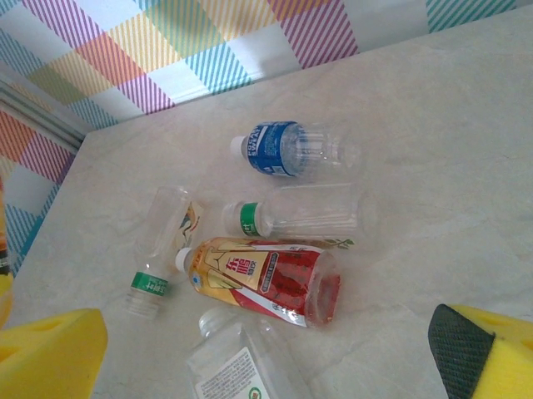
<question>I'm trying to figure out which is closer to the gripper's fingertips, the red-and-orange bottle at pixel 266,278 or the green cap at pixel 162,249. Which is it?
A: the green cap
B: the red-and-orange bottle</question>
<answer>B</answer>
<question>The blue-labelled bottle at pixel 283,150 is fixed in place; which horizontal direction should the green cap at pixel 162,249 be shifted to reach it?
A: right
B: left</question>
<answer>A</answer>
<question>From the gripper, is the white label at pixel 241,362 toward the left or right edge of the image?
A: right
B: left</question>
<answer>B</answer>
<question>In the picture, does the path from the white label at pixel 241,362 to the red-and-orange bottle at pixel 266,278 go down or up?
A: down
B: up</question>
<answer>B</answer>
